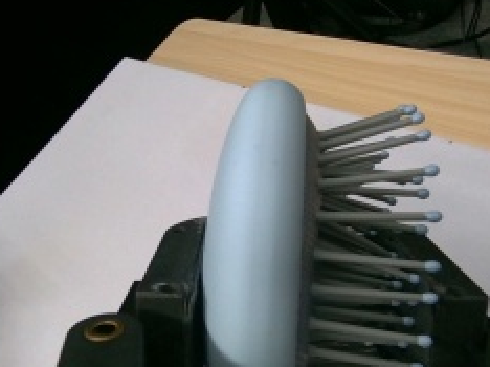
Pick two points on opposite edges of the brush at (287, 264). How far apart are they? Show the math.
Actual size ≈ 4.2 cm
Opposite edges: (204, 264), (442, 264)
Apparent size = 442 - 204 = 238 px
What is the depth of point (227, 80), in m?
0.479
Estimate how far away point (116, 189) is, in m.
0.427
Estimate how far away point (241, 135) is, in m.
0.079
